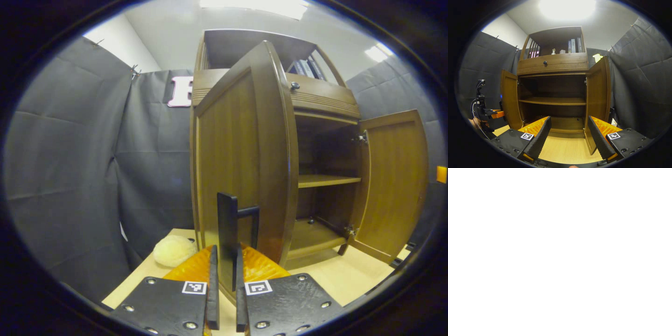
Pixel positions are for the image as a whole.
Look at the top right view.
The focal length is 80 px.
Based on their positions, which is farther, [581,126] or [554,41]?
[554,41]

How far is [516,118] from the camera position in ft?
1.610

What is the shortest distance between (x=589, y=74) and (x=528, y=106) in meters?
0.680

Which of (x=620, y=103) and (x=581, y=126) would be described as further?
(x=620, y=103)

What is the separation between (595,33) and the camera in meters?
1.182

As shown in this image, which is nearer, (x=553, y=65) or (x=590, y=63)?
(x=553, y=65)

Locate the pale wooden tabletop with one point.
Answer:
(564, 149)

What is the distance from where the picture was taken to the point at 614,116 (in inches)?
34.40

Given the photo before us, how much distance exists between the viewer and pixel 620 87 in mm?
843

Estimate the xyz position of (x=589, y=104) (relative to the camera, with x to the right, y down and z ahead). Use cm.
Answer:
(16.8, 13.9, 39.6)

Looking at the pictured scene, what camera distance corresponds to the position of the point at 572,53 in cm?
48.9

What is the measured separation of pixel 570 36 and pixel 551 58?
468mm

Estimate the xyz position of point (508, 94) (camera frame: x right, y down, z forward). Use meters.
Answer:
(-0.389, 0.087, 0.463)

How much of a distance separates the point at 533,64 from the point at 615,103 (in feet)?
4.123

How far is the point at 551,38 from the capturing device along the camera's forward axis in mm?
743

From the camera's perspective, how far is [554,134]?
563 millimetres

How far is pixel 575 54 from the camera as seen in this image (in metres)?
0.484

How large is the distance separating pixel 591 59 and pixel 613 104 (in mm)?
1007
